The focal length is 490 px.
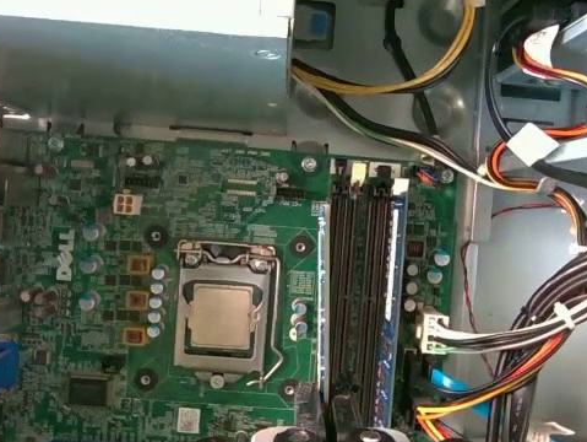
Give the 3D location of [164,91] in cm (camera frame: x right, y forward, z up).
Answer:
(-4.8, 18.0, 4.8)

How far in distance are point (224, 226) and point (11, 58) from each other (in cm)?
12.9

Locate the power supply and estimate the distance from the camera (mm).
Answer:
[90,48], 133 mm

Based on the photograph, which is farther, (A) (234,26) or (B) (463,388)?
(B) (463,388)

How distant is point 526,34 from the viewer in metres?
0.207

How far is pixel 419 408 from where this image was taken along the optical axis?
9.09 inches

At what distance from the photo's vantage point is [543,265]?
0.903ft

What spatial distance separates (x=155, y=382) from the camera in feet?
0.836

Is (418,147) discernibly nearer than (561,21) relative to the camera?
No

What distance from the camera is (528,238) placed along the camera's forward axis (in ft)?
0.900

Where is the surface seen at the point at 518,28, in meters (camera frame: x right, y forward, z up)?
(0.099, 0.211, 0.085)

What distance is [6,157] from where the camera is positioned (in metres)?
0.232

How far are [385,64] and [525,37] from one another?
0.078m

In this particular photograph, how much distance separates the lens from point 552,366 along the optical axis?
0.931ft

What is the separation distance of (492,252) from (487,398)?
91 mm

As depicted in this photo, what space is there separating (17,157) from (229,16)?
180 millimetres

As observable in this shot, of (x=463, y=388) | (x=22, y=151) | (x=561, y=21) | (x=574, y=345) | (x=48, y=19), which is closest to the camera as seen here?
(x=48, y=19)

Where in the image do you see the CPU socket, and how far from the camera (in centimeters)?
(224, 318), 25.0 centimeters

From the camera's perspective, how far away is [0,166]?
226 mm
